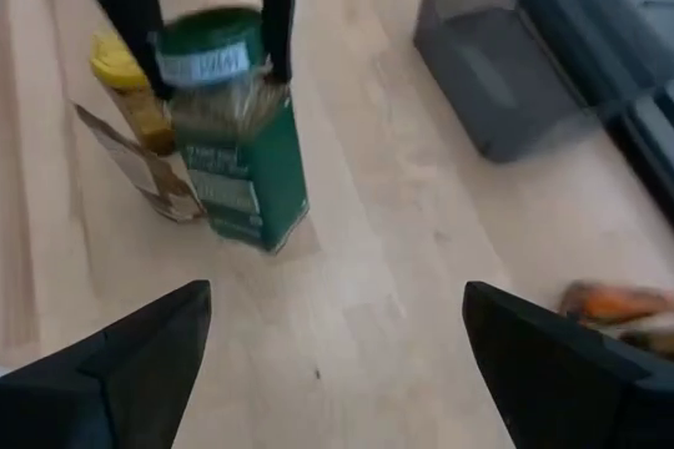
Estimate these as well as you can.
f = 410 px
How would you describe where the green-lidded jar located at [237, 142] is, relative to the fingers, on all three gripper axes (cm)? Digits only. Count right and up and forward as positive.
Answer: [-3.6, +3.0, +7.0]
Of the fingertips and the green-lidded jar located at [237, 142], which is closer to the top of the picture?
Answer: The green-lidded jar located at [237, 142]
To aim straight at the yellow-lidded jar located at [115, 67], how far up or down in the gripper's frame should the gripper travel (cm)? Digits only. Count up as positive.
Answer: +6.1
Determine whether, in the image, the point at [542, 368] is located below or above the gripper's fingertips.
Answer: Below
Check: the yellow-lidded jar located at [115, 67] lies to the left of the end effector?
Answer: Yes
